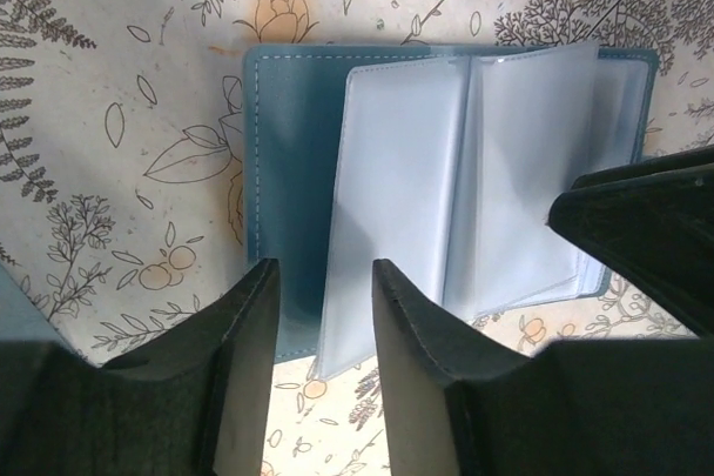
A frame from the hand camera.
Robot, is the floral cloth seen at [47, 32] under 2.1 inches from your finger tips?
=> No
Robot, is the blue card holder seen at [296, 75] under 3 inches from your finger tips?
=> Yes
